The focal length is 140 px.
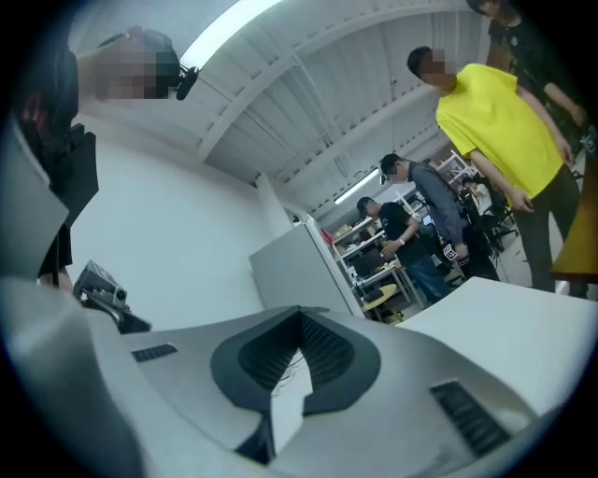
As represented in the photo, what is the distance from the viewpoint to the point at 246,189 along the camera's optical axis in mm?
1815

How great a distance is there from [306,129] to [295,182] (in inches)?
36.14

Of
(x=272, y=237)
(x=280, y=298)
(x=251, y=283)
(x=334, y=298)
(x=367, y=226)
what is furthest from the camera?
(x=367, y=226)

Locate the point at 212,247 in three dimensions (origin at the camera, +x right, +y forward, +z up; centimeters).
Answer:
(-64.8, 93.4, -7.4)

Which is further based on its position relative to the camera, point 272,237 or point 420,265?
point 272,237

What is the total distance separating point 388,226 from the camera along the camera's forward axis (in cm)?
123.3

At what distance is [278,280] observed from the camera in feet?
2.924

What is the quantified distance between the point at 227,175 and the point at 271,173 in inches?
29.96

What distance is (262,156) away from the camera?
1.832 m

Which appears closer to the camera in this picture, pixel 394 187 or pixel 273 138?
pixel 273 138

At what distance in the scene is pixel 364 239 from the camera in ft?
10.326

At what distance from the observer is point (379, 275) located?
2283mm

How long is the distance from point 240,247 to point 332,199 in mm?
2989

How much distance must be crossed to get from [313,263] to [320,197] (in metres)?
2.780

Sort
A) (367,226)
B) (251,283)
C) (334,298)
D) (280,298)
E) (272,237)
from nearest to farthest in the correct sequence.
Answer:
(334,298), (280,298), (251,283), (272,237), (367,226)

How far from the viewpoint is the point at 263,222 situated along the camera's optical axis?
167.9 cm

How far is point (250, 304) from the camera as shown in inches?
35.67

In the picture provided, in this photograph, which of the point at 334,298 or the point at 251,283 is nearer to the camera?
the point at 334,298

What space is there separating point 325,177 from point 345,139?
89.7 cm

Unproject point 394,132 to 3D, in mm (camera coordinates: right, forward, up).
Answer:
(1978, 2203, 2226)

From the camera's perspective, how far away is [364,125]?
1.832 metres

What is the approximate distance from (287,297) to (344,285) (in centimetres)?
36.7

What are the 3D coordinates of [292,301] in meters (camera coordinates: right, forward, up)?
(-0.048, 0.829, -0.395)
